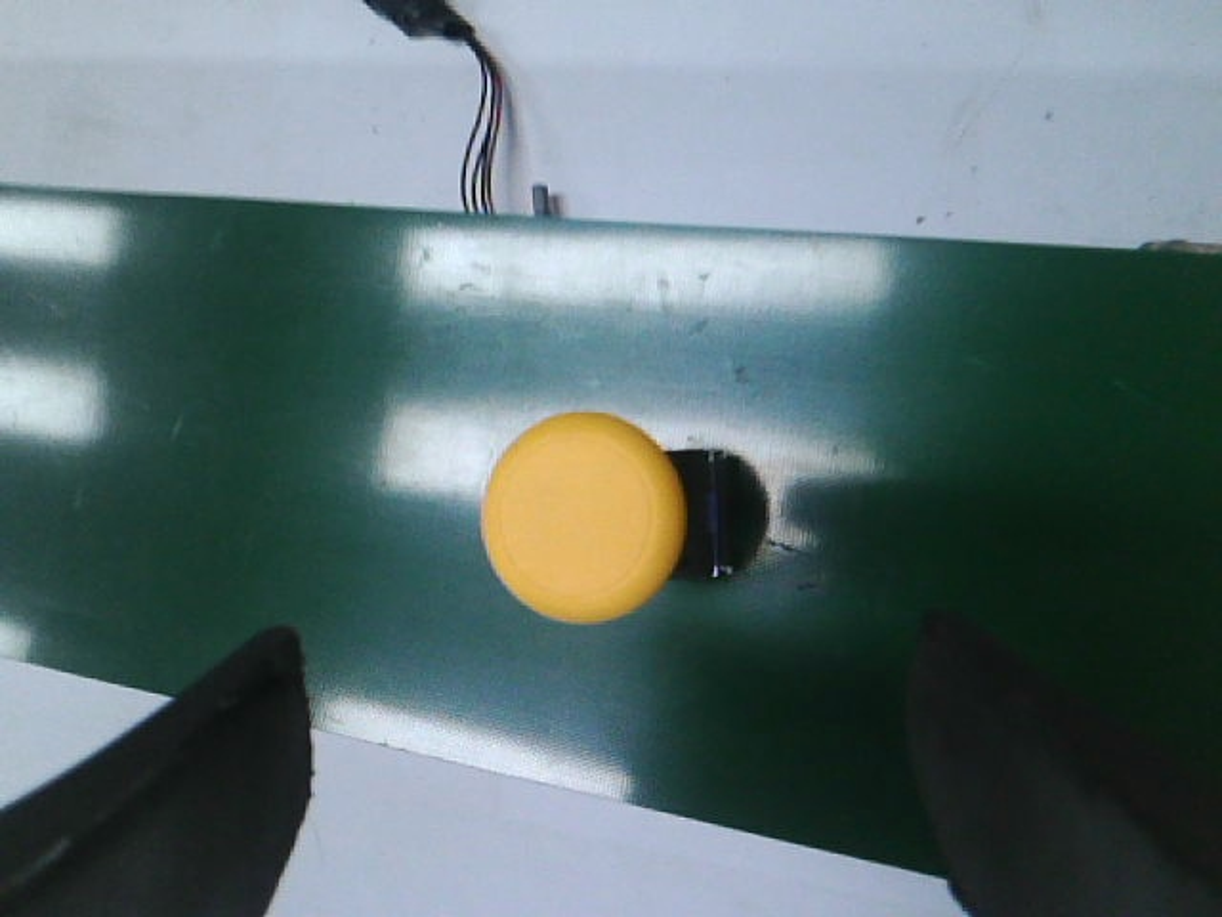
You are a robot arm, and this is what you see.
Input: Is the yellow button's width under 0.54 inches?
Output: no
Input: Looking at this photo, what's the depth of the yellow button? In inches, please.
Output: roughly 5.3 inches
